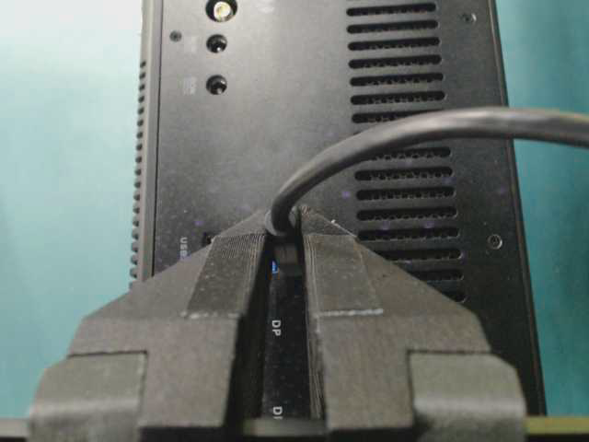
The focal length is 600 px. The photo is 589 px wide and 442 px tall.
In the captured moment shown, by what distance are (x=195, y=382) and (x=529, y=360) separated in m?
0.115

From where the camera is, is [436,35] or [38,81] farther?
[38,81]

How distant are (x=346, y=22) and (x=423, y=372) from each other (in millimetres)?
133

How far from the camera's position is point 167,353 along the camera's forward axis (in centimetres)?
8.3

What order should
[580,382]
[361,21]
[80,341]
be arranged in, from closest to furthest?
[80,341]
[361,21]
[580,382]

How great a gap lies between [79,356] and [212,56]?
0.405ft

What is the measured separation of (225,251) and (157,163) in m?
0.062

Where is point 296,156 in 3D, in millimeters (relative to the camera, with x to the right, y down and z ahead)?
(2, -22, 175)

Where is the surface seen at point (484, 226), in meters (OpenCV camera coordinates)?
(0.054, -0.001, 0.168)

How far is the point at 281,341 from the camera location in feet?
0.580

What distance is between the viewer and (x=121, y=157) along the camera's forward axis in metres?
0.343

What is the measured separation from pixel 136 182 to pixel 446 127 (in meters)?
0.107

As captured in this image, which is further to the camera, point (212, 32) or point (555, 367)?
point (555, 367)

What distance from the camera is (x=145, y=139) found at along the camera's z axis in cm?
18.0

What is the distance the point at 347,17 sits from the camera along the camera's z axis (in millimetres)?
183

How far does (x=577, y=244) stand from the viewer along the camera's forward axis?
0.322 m

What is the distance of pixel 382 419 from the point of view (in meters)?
0.072

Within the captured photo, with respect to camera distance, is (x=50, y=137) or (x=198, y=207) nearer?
(x=198, y=207)

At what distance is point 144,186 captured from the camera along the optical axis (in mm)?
176

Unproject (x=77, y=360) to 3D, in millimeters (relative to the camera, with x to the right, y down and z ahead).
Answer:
(-29, 18, 82)

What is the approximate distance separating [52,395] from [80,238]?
0.272 m

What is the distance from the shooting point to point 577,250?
0.321 m

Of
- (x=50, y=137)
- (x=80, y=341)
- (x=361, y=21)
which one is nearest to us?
(x=80, y=341)
